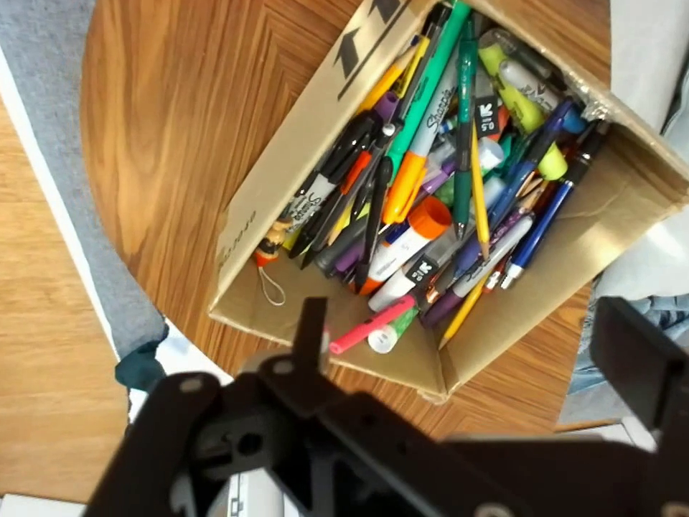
Say someone nudges the green pen located at x=466, y=44 straight toward the middle of the picture. Would it slide right or left?
[1] right [2] left
[2]
Cropping steadily from the right border, which object starts losing pixels first: the blue pen located at x=550, y=130 or the orange cap located at x=428, y=217?
[1] the blue pen [2] the orange cap
[1]
In a horizontally flipped, selfie-style version of this photo, is the blue pen located at x=550, y=130 on the left or right?
[1] right [2] left
[2]
